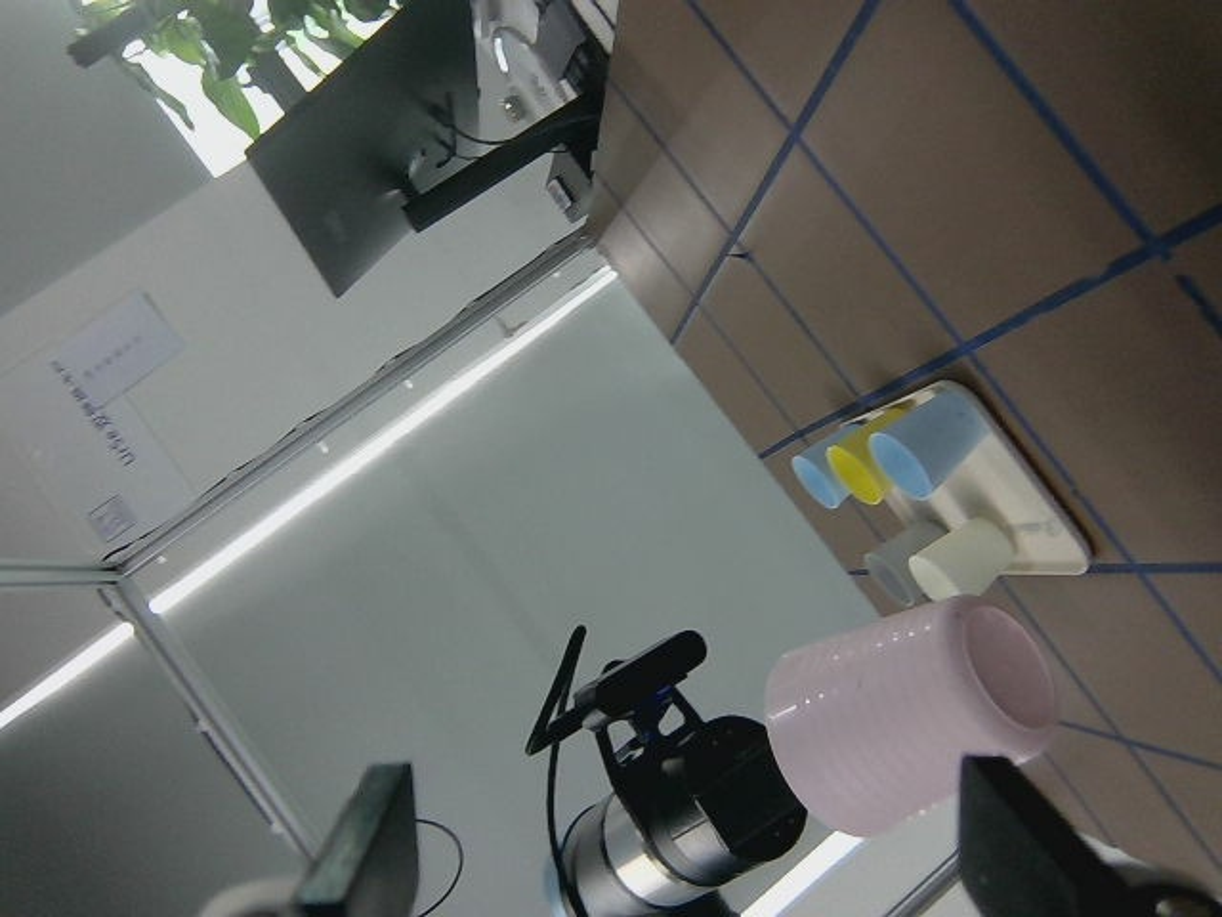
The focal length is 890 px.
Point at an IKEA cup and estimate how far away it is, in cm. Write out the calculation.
Pixel: (927, 444)
Edge pixels: (889, 476), (967, 398)
Size in the image = √((967 - 889)² + (476 - 398)²) = 110 px
Actual size ≈ 9.9 cm
Distance from the camera = focal length · actual size / size in the image = 890 · 9.9 / 110 = 80.1 cm
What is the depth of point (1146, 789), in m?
1.031
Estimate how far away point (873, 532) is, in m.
1.233
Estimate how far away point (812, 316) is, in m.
0.968
